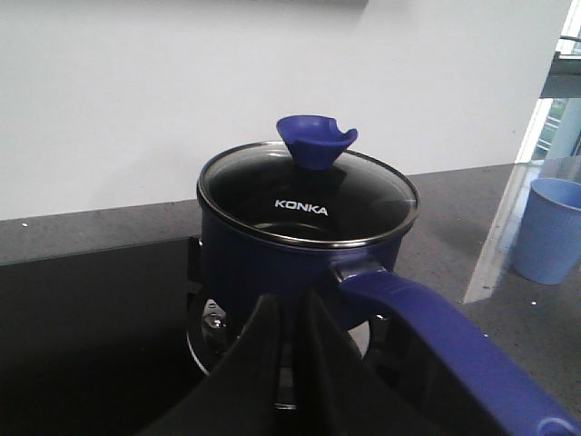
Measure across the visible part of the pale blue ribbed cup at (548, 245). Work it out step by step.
Real size ≈ 12.3 cm
Opposite edges: (539, 282), (566, 180)
Size in the image = √((566 − 539)² + (282 − 180)²) = 106 px
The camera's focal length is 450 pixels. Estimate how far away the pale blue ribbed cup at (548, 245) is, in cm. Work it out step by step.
Distance from the camera = focal length × real size / size in the image = 450 × 12.3 / 106 = 52.2 cm
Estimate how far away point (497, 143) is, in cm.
79.9
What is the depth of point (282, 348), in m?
0.105
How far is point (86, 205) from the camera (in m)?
0.548
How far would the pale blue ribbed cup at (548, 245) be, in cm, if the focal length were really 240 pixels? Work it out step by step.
Distance from the camera = focal length × real size / size in the image = 240 × 12.3 / 106 = 27.8 cm
